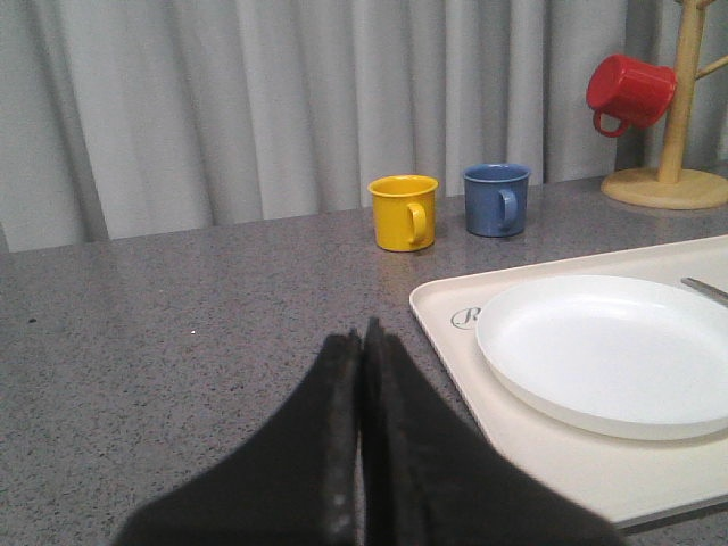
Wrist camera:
Between the spot at pixel x=528, y=124 and the spot at pixel x=218, y=499, the one that lies farther from the camera is the spot at pixel x=528, y=124.
The segment joining the spot at pixel x=542, y=162 and the spot at pixel x=189, y=109 has a length of 20 in.
distance from the spot at pixel x=218, y=499 to the spot at pixel x=528, y=124 is roughly 31 in
The distance from the camera to the spot at pixel x=504, y=414 is 14 in.
The spot at pixel x=286, y=131 lies at a distance from the spot at pixel x=234, y=60 of about 4 in.
